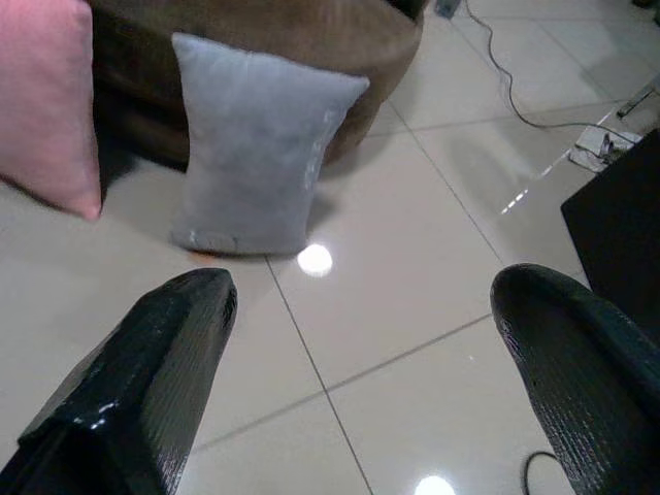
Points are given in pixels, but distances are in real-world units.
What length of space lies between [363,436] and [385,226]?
469mm

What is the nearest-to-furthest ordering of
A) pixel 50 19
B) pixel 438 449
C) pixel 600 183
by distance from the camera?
pixel 50 19, pixel 438 449, pixel 600 183

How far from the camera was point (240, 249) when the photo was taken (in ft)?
2.64

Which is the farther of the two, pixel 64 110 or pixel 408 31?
pixel 408 31

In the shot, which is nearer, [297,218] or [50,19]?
[50,19]

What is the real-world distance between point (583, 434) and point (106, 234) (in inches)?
35.01

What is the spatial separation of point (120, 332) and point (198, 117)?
23.73 inches

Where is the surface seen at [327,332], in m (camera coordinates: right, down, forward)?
(-0.013, 0.165, 0.827)

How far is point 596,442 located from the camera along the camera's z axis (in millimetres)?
69

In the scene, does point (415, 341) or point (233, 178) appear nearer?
point (233, 178)

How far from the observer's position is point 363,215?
3.300 feet

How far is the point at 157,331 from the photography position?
6.7 cm

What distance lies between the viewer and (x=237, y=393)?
2.367ft

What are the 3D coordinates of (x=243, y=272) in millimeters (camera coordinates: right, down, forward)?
(-180, 50, 847)

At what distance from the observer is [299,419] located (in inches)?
28.58

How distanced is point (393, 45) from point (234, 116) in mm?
368

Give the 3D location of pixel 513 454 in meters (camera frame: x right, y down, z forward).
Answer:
(0.335, 0.388, 0.795)

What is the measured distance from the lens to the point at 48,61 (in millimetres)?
587

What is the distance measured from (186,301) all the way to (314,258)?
834 mm

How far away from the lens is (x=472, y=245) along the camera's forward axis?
105.5 cm

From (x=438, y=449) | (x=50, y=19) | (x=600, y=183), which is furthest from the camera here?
(x=600, y=183)

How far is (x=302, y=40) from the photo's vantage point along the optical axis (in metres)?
0.67

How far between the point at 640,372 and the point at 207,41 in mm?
637
